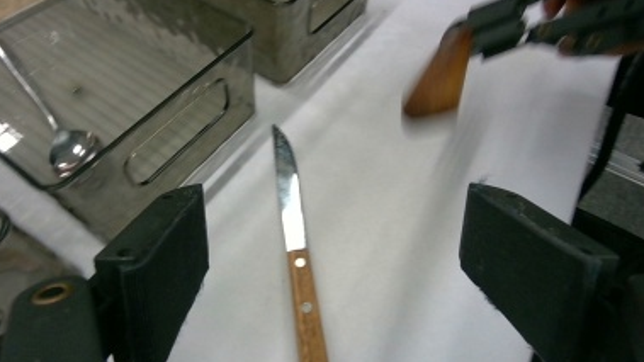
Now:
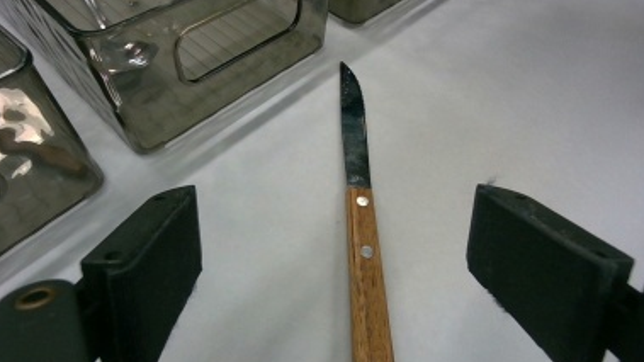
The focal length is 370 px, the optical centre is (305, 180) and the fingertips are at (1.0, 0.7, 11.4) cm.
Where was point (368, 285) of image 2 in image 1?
[310, 336]
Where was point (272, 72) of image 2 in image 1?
[213, 147]
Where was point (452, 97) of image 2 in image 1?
[371, 145]
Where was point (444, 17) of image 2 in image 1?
[360, 62]
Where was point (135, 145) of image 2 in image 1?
[101, 236]
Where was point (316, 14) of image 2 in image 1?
[246, 86]
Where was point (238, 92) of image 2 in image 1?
[185, 174]
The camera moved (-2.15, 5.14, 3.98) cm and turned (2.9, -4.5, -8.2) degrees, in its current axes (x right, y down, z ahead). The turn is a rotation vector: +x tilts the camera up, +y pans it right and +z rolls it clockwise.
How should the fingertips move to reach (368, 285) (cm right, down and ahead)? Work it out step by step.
In image 1: (310, 336)
Lens distortion: small
Corrected for the turn = (310, 336) rotated by (-2.9, 4.5, 8.2) degrees = (315, 360)
Shift in y = 360 − 285 = 75 px
Pixels from centre = 360 − 180 = 180 px
Depth = (focal length × move down − pixels from centre × move ahead) / shift = (370 × 5.14 − 180 × 3.98) / 75 = (1901.8 − 716.4) / 75 = 1185.4 / 75 = 15.8 cm
Right of the camera = (x − centre x) × depth / focal length = (368 − 305) × 15.8 / 370 = 2.7 cm
Down from the camera = (y − centre y) × depth / focal length = (285 − 180) × 15.8 / 370 = 4.5 cm
From the fingertips = (right, down, depth) − fingertips = (2.7, 4.5, 15.8) − (1.0, 0.7, 11.4) = (1.7, 3.8, 4.4) cm
If I closed now, would that point be between the fingertips? no
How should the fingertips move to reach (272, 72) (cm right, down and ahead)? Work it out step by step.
In image 1: (213, 147)
Lens distortion: small
Corrected for the turn = (213, 147) rotated by (-2.9, 4.5, 8.2) degrees = (248, 156)
Shift in y = 156 − 72 = 84 px
Pixels from centre = 156 − 180 = -24 px
Depth = (focal length × move down − pixels from centre × move ahead) / shift = (370 × 5.14 − (-24) × 3.98) / 84 = (1901.8 − (-95.52)) / 84 = 1997.32 / 84 = 23.8 cm
Right of the camera = (x − centre x) × depth / focal length = (272 − 305) × 23.8 / 370 = -2.1 cm
Down from the camera = (y − centre y) × depth / focal length = (72 − 180) × 23.8 / 370 = -6.9 cm
From the fingertips = (right, down, depth) − fingertips = (-2.1, -6.9, 23.8) − (1.0, 0.7, 11.4) = (-3.1, -7.6, 12.4) cm
If I closed now, would that point be between the fingertips? no
